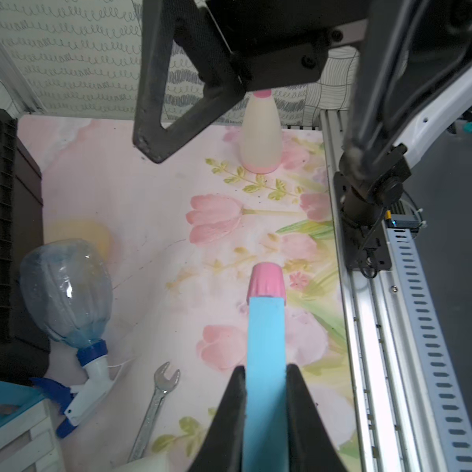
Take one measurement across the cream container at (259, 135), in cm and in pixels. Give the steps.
Physical size ≈ 7.8 cm
Edge pixels: (240, 133), (282, 131)
Size in the image = √((282 − 240)² + (133 − 131)²) = 42 px
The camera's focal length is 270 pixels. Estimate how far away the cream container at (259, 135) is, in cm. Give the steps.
Depth = focal length × physical size / size in the image = 270 × 7.8 / 42 = 50.1 cm
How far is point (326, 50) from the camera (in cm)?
13.4
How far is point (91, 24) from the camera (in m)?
0.539
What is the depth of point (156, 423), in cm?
30.5
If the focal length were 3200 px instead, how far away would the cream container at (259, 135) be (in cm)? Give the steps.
Depth = focal length × physical size / size in the image = 3200 × 7.8 / 42 = 594.3 cm
